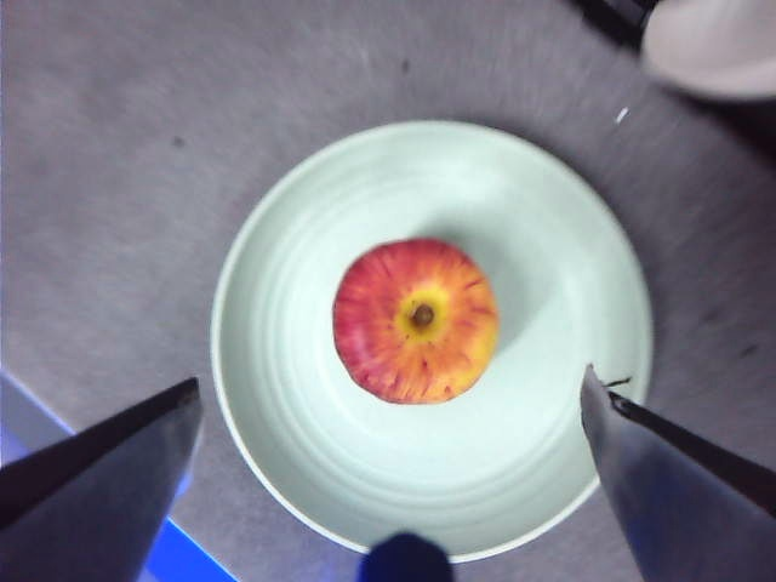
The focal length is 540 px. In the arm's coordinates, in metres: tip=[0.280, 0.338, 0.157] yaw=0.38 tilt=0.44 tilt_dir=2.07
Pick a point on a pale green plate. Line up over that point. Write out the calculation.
Pale green plate: pixel (304, 241)
Going straight down, the gripper lands at: (406, 371)
Error right in the image ~ -0.053 m
Error up in the image ~ 0.058 m
Image right, in the arm's axes = (cos(yaw), sin(yaw)) = (cos(0.38), sin(0.38)) = (0.929, 0.371)
Image up, in the arm's axes = (-sin(yaw), cos(yaw)) = (-0.371, 0.929)
Move = error right * image right + error up * image up = -0.053 * (0.929, 0.371) + 0.058 * (-0.371, 0.929) = (-0.071, 0.034) m
Goal = tip + move = (0.280, 0.338) + (-0.071, 0.034) = (0.209, 0.372) m
Length of the move = sqrt((-0.071)**2 + 0.034**2) = 0.079 m
Lined up to begin with (within 0.02 m)? 0.079 >= 0.02, so no
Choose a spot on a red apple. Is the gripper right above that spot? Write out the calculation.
Red apple: pixel (416, 319)
Going straight down, the gripper lands at: (406, 371)
Error right in the image ~ 0.003 m
Error up in the image ~ 0.019 m
Image right, in the arm's axes = (cos(yaw), sin(yaw)) = (cos(0.38), sin(0.38)) = (0.929, 0.371)
Image up, in the arm's axes = (-sin(yaw), cos(yaw)) = (-0.371, 0.929)
Move = error right * image right + error up * image up = 0.003 * (0.929, 0.371) + 0.019 * (-0.371, 0.929) = (-0.004, 0.019) m
Goal = tip + move = (0.280, 0.338) + (-0.004, 0.019) = (0.276, 0.357) m
Length of the move = sqrt((-0.004)**2 + 0.019**2) = 0.019 m
Lined up (within 0.02 m)? 0.019 < 0.02, so yes
